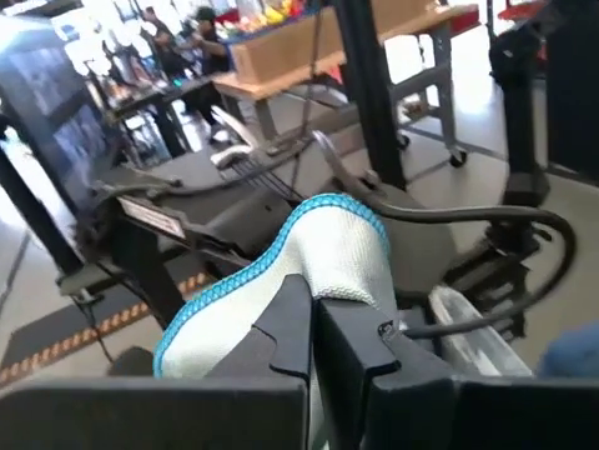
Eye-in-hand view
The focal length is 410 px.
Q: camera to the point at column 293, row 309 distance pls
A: Depth: 8.1 cm.
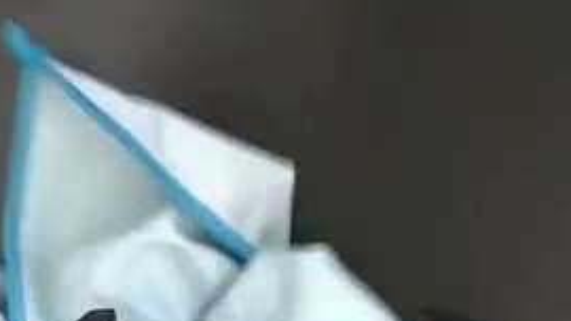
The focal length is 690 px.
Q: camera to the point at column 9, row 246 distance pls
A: Depth: 23.1 cm.
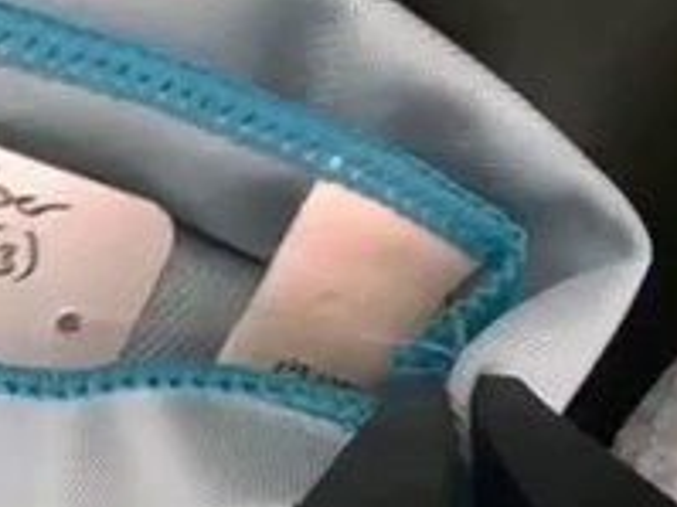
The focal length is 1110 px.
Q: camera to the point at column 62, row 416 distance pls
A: Depth: 13.2 cm.
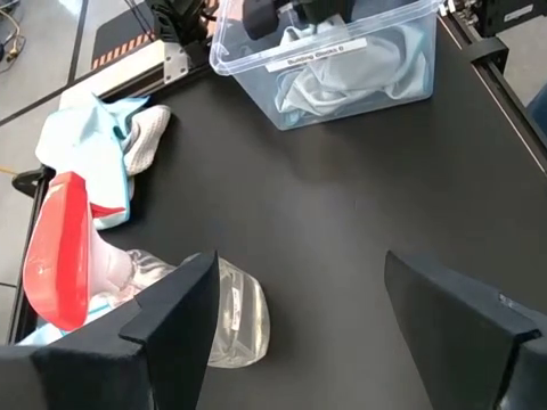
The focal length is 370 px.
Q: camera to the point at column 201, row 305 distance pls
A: Depth: 8.7 cm.
